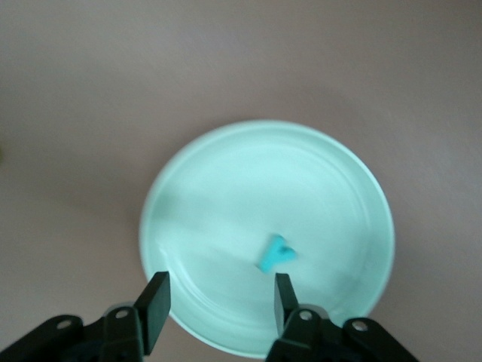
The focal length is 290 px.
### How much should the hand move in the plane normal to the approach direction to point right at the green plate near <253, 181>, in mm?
20 mm to the right and 51 mm up

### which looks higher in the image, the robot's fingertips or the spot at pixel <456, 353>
the robot's fingertips

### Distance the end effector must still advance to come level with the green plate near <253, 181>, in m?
0.082 m

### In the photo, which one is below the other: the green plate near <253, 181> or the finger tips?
the finger tips

